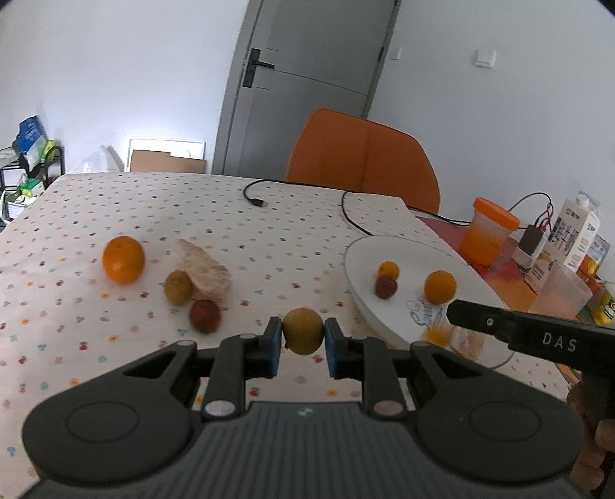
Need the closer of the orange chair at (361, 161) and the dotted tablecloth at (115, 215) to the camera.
Going with the dotted tablecloth.

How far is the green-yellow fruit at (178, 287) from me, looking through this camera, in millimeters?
210mm from the camera.

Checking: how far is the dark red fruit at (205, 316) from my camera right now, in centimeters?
Around 19.7cm.

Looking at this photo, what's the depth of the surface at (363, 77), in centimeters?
I'd say 154.5cm.

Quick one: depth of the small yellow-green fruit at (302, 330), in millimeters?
That's 137mm.

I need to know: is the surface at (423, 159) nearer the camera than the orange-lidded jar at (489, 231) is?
no

